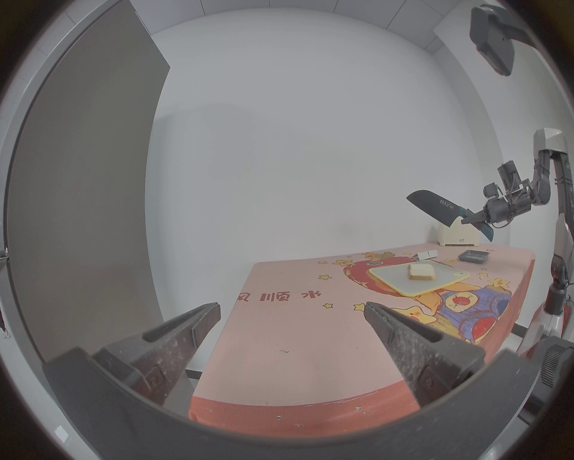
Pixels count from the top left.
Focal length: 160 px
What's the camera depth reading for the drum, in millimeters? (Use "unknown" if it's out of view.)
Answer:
unknown
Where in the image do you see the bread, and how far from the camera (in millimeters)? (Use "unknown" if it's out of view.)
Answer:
(421, 271), 340 millimetres
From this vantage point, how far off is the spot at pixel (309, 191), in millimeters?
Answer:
Approximately 672 millimetres.
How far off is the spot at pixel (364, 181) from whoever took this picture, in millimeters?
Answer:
Approximately 693 millimetres.
